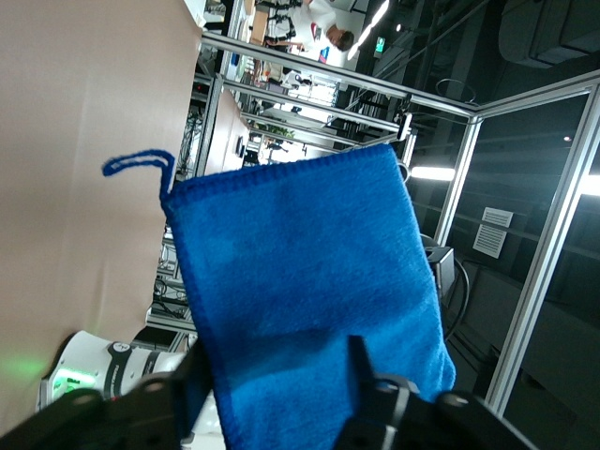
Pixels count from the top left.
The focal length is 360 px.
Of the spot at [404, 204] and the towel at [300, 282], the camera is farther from the spot at [404, 204].
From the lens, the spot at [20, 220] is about 58.9 centimeters away.
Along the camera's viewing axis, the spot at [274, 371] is 14.4 centimeters out.
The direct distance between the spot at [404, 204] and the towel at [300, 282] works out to 7.1 centimeters.
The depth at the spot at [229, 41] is 135.8 centimeters.
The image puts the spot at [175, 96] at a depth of 126.4 centimeters.
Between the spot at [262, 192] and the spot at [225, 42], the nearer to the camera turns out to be the spot at [262, 192].
